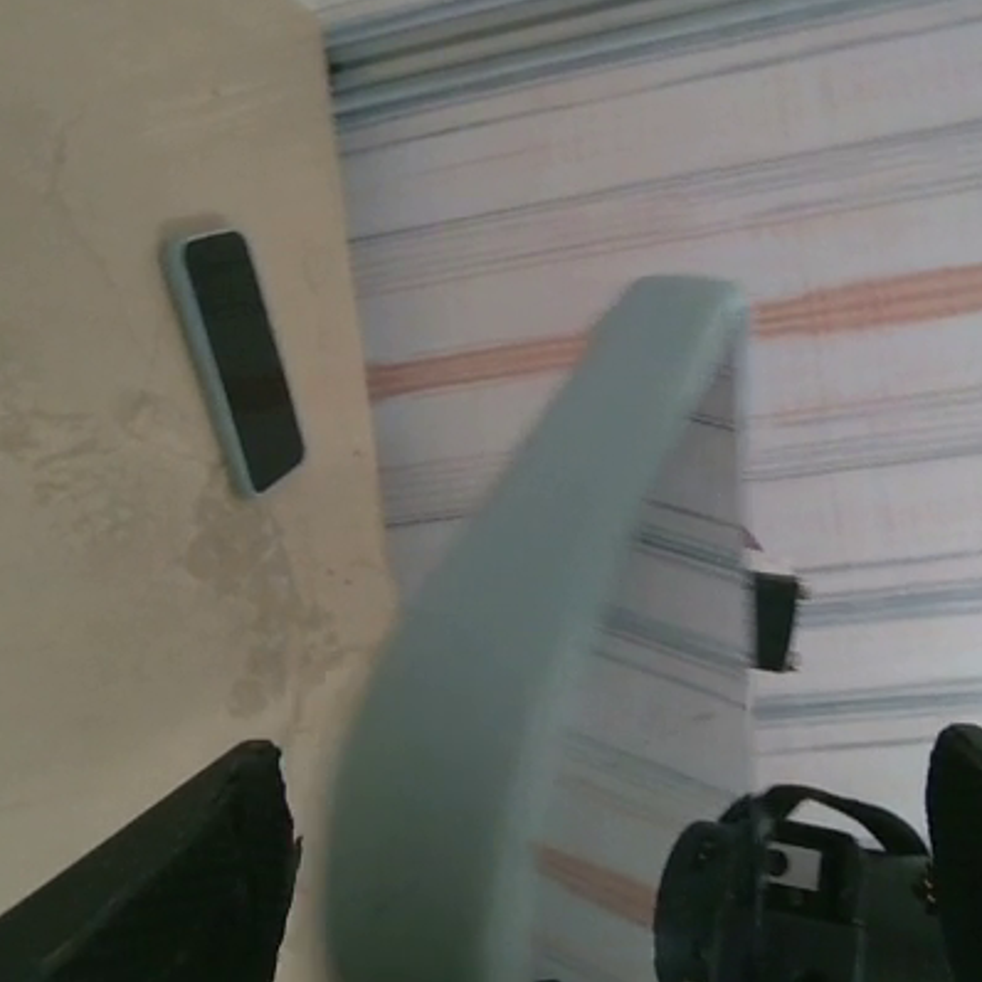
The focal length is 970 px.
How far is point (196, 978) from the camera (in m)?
0.08
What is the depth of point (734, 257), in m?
0.74
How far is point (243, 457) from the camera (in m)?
0.54
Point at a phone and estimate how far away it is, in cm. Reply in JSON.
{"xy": [210, 267], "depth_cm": 53.3}
